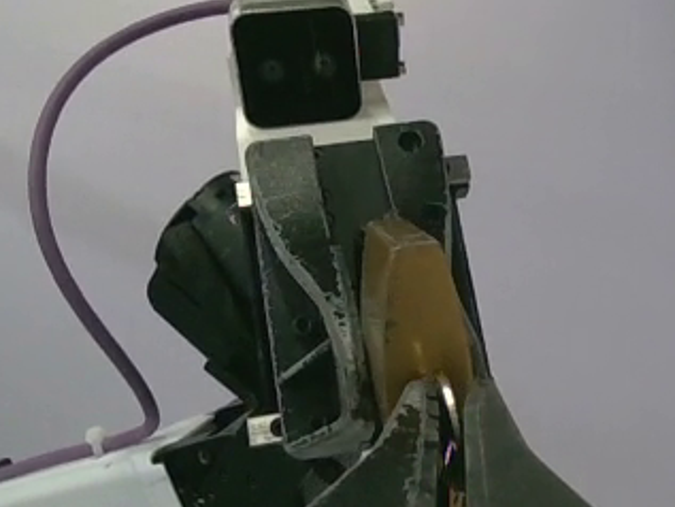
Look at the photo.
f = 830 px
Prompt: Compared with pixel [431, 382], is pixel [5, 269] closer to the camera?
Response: no

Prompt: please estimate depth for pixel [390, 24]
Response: about 294 mm

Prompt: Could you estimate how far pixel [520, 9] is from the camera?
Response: about 858 mm

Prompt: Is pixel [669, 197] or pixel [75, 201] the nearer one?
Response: pixel [75, 201]

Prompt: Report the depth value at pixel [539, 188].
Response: about 879 mm

